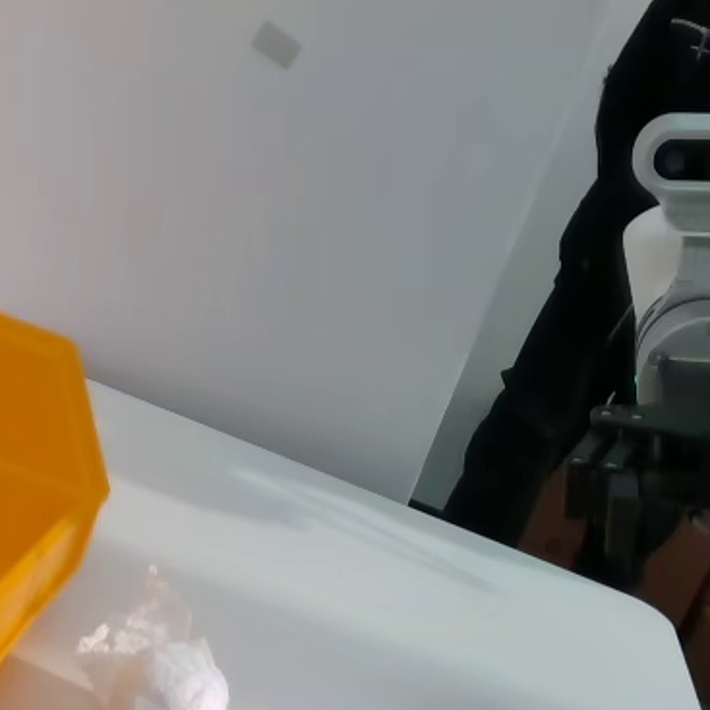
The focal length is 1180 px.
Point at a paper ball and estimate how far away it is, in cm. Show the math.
Position in the image: (163, 691)
Endpoints: (99, 699), (208, 644)
Size in the image = sqrt((208 - 99)**2 + (699 - 644)**2) = 122 px
Real size ~ 4.6 cm
Depth = focal length * real size / size in the image = 1180 * 4.6 / 122 = 44.5 cm
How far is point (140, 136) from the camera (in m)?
0.823
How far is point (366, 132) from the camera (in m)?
0.818
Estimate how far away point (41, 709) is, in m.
0.468
